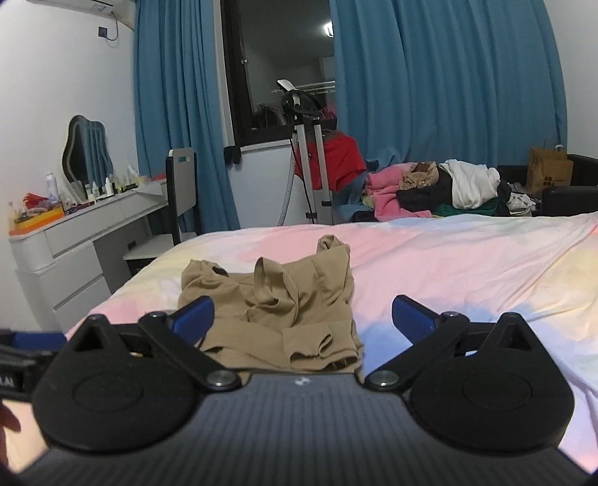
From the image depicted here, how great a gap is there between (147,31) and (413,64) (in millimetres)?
1898

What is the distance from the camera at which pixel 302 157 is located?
1133 mm

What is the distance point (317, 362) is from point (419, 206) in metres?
1.04

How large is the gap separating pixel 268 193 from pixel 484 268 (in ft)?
5.01

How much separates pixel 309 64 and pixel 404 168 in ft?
3.07

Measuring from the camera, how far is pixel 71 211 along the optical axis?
0.96 m

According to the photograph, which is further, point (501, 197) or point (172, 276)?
point (501, 197)

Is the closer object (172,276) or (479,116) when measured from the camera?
(172,276)

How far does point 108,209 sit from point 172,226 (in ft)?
1.19

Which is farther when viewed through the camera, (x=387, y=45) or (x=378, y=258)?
(x=387, y=45)

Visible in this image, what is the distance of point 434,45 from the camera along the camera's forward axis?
3.972 feet

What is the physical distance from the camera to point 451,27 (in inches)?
44.93

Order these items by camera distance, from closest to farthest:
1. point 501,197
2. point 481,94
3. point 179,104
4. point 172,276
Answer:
point 172,276 → point 501,197 → point 481,94 → point 179,104

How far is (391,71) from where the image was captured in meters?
1.33

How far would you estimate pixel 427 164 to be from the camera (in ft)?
3.89

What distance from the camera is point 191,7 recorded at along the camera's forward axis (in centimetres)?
131.7

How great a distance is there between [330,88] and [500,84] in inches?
44.03

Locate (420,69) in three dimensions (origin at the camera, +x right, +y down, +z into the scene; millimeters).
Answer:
(677, -946, 1299)

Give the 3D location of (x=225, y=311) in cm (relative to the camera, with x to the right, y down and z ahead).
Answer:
(-11.3, 11.5, 37.8)

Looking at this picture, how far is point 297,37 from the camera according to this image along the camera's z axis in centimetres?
154.1

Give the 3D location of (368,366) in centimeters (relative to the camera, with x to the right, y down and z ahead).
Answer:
(7.2, 15.0, 27.9)

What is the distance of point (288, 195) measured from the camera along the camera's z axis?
1.74 meters

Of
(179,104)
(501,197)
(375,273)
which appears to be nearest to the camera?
(375,273)
